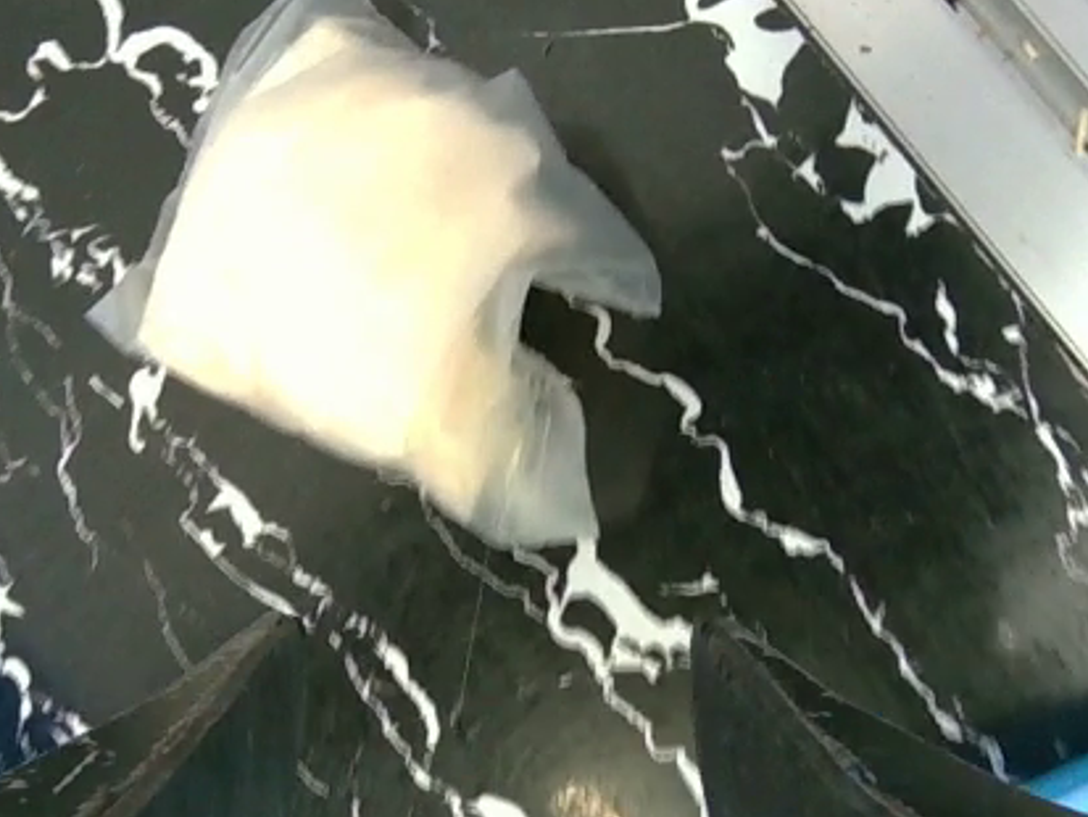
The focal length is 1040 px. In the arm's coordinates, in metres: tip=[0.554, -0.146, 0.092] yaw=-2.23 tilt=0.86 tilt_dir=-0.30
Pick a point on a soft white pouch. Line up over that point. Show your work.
Soft white pouch: at (372, 204)
Spot straight below the gripper: (636, 578)
Offset right in the image ≈ -0.037 m
Offset up in the image ≈ 0.071 m
Image right, in the arm's axes = (cos(yaw), sin(yaw)) = (cos(-2.23), sin(-2.23)) = (-0.612, -0.790)
Image up, in the arm's axes = (-sin(yaw), cos(yaw)) = (0.790, -0.612)
Move = offset right × image right + offset up × image up = -0.037 × (-0.612, -0.790) + 0.071 × (0.790, -0.612) = (0.079, -0.014) m
Goal = tip + move = (0.554, -0.146) + (0.079, -0.014) = (0.633, -0.160) m
Length of the move = √(0.079² + (-0.014)²) = 0.080 m
Lined up to begin with (within 0.02 m)? 0.080 ≥ 0.02, so no
